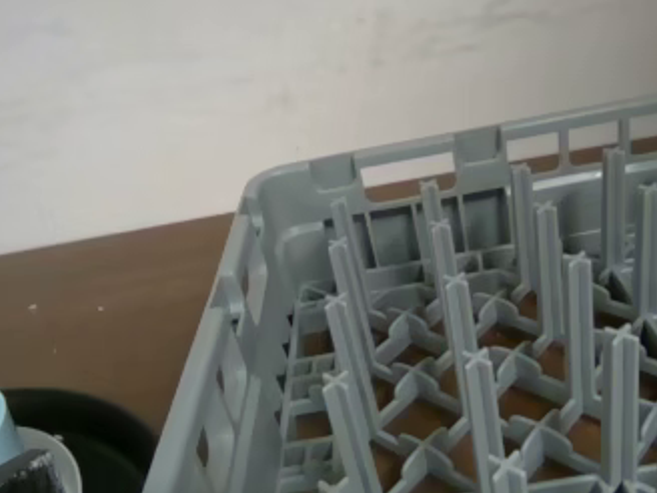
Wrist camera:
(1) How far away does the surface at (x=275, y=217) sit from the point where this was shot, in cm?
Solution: 43.0
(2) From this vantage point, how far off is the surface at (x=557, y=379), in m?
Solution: 0.332
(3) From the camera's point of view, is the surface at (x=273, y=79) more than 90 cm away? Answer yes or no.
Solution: no
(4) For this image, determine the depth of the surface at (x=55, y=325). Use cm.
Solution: 52.6
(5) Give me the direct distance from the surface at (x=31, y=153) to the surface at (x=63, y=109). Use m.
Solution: 0.057
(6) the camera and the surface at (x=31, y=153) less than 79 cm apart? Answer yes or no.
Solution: yes
